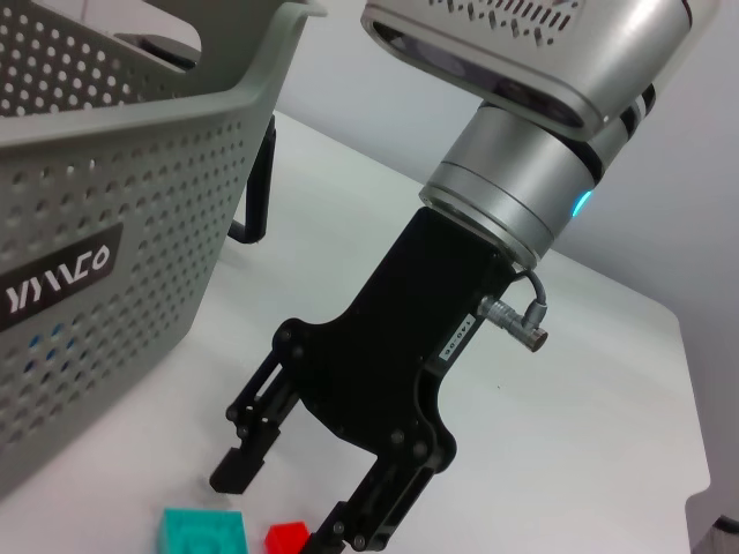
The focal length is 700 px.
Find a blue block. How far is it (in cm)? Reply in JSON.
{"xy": [188, 531], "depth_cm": 26.5}
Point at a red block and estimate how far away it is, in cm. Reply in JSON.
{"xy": [289, 537], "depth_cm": 28.0}
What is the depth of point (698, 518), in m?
0.946
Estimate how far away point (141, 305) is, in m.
0.288
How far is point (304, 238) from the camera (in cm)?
58.7
